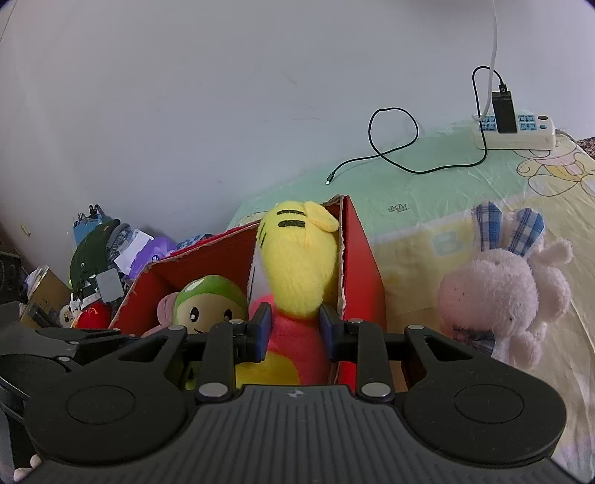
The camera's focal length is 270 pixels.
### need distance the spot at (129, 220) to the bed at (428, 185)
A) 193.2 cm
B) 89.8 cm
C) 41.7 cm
B) 89.8 cm

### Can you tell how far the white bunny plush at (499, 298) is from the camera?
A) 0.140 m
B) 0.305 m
A) 0.140 m

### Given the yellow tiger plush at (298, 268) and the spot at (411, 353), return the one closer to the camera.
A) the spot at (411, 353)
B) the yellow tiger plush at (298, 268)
A) the spot at (411, 353)

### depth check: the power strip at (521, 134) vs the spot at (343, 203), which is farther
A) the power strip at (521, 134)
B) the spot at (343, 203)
A) the power strip at (521, 134)

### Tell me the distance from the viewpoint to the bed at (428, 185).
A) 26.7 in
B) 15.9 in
B) 15.9 in

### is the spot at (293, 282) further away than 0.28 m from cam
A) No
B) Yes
A) No

